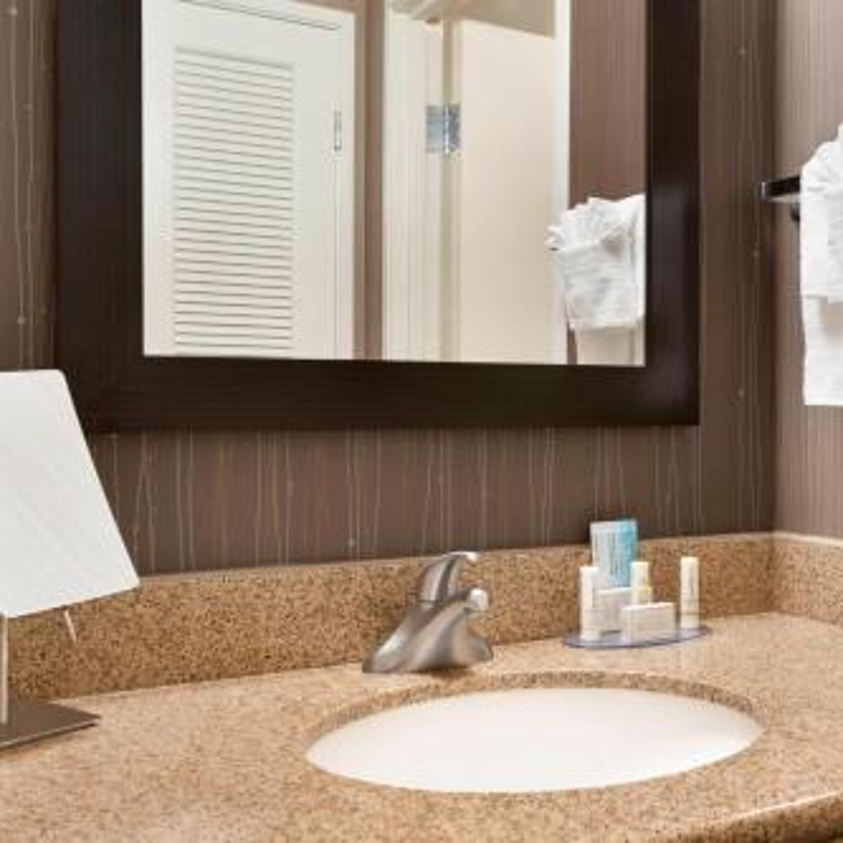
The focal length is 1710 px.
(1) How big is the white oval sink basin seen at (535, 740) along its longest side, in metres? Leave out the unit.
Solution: 0.445
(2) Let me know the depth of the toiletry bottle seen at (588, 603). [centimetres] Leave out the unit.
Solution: 183.7
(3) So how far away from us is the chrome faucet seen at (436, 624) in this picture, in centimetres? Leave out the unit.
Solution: 171.6
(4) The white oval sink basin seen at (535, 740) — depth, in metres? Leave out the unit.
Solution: 1.709
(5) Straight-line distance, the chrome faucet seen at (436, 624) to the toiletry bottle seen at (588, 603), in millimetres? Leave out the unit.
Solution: 197
